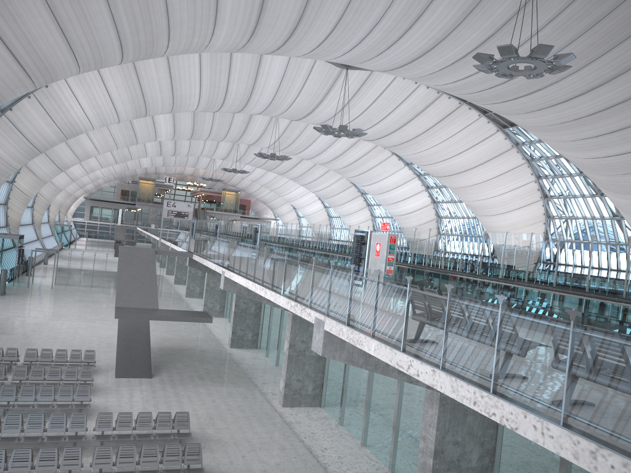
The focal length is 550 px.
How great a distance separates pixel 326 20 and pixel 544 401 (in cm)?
2409

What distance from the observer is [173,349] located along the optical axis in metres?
27.9

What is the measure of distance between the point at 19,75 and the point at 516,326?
23900 mm

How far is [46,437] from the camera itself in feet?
47.6

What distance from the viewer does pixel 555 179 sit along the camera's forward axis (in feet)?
157

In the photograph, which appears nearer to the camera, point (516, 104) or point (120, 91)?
point (516, 104)

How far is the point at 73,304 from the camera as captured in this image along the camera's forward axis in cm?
3817

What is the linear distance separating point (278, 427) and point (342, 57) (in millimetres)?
21332

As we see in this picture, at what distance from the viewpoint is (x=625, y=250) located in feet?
38.0

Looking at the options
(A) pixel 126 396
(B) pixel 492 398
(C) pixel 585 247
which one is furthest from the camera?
(A) pixel 126 396

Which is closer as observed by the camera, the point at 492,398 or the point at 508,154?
the point at 492,398

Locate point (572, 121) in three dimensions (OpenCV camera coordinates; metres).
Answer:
(16.04, -7.18, 34.15)

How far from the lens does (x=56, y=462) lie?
1271 cm

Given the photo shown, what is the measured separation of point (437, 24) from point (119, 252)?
62.4 ft

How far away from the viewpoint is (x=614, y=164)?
1435 inches

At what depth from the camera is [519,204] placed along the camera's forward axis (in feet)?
171

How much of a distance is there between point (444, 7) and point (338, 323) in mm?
20894

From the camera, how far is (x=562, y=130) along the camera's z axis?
35.8m

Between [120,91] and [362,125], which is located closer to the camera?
[120,91]

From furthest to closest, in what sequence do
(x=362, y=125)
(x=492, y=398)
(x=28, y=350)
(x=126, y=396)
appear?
(x=362, y=125) > (x=28, y=350) > (x=126, y=396) > (x=492, y=398)

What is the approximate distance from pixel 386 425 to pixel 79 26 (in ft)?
62.7

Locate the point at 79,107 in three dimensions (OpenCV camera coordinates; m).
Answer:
(-16.58, -9.06, 38.35)

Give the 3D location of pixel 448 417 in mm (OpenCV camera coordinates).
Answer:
(2799, 3795, 11466)
